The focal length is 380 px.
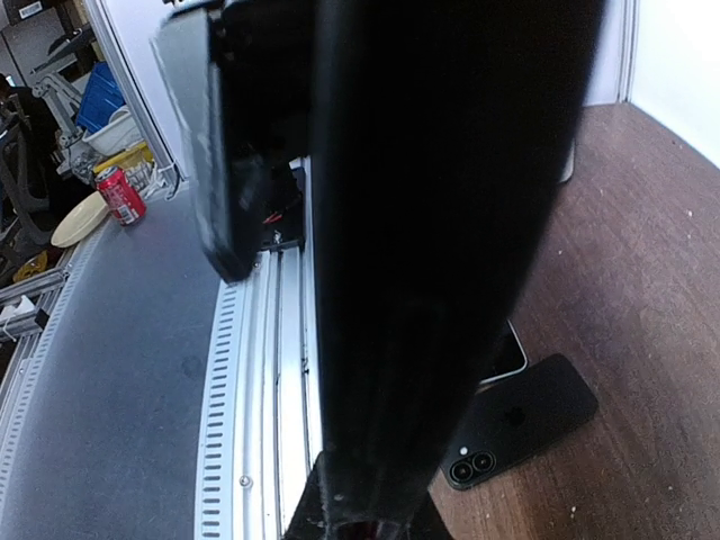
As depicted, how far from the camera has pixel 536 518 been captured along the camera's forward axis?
227 mm

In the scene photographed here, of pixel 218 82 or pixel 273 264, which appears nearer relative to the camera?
pixel 218 82

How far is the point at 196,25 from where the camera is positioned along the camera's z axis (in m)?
0.084

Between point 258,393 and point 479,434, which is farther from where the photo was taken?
point 258,393

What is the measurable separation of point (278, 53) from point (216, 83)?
0.033m

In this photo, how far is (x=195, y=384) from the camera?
37.2cm

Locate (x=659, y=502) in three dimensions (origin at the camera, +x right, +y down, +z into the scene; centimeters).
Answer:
(23.5, 18.8, 20.0)

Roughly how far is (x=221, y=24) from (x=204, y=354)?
0.377 meters

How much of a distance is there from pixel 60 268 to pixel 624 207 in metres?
0.955

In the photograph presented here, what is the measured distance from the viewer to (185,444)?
1.055 ft

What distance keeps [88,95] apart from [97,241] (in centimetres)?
38.9

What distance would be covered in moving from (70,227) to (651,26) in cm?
133.5

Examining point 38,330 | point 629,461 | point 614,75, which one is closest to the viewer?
point 629,461

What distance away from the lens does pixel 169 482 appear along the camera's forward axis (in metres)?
0.294

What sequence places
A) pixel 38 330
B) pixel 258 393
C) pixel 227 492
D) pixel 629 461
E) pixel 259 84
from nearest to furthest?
pixel 259 84
pixel 629 461
pixel 227 492
pixel 258 393
pixel 38 330

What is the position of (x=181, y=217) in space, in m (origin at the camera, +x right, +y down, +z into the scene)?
(-0.325, -0.088, 0.619)

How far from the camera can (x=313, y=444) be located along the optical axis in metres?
0.308

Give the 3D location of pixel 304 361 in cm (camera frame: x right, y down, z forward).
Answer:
(-6.1, 9.4, 37.2)

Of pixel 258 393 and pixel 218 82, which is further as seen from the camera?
pixel 258 393

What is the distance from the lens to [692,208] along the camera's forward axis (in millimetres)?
404

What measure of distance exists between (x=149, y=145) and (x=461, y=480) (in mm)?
756

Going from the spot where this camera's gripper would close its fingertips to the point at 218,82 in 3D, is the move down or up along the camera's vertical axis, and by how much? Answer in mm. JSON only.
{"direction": "up", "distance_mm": 101}

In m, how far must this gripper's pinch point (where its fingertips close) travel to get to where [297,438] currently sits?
0.252

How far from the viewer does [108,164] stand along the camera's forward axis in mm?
770

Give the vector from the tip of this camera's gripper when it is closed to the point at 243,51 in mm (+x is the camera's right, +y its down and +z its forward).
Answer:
(-39, -121, 8)

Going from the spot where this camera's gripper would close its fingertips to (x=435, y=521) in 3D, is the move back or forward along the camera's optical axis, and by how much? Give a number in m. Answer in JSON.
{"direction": "back", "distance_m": 0.025}

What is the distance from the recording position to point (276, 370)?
0.368m
